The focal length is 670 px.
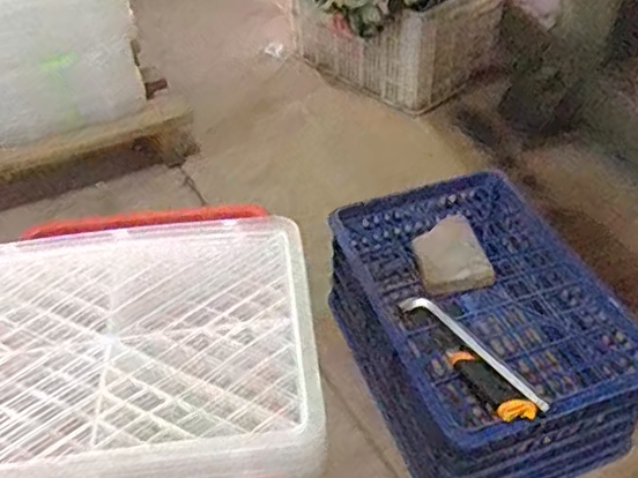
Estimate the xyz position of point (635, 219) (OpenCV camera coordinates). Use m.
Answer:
(0.619, -0.037, 1.285)

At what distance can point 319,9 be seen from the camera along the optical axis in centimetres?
157.8

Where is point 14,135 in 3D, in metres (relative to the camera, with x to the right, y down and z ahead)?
(-0.605, -0.205, 1.380)

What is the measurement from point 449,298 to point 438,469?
0.764 ft

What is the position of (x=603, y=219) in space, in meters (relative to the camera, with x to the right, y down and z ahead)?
(0.578, -0.038, 1.333)

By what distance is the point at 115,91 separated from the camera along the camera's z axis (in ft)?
4.579

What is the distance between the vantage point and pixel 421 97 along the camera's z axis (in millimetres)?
1601

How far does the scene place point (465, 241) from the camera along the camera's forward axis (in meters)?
0.972

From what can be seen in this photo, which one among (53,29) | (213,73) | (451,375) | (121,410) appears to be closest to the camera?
(121,410)

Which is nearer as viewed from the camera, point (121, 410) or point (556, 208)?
point (121, 410)

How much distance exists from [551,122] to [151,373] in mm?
1102

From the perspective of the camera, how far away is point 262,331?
70.9 cm

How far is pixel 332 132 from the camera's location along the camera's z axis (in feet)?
5.315

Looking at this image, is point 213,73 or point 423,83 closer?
point 423,83

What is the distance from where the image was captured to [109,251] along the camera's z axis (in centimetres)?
79.5

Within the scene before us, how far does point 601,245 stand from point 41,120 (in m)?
1.152

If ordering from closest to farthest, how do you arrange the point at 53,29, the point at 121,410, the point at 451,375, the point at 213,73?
1. the point at 121,410
2. the point at 451,375
3. the point at 53,29
4. the point at 213,73

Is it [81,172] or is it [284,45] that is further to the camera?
[284,45]

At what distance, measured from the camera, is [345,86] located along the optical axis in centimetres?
168.2

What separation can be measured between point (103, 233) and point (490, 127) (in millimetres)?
1002

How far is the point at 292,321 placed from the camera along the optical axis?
2.346ft

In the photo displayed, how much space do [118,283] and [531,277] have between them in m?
0.591

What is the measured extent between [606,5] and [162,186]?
993mm
